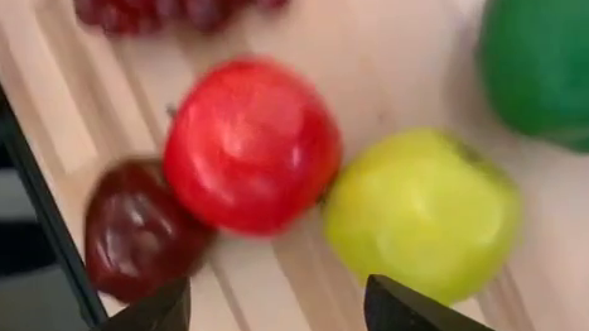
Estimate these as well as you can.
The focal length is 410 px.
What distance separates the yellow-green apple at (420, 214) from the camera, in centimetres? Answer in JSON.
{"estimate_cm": 15.7}
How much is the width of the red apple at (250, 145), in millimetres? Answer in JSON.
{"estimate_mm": 73}
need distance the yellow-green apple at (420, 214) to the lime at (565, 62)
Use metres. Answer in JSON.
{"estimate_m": 0.069}
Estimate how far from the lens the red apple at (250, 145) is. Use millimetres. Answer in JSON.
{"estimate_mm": 166}
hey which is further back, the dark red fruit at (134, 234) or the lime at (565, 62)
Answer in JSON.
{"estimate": "dark red fruit"}
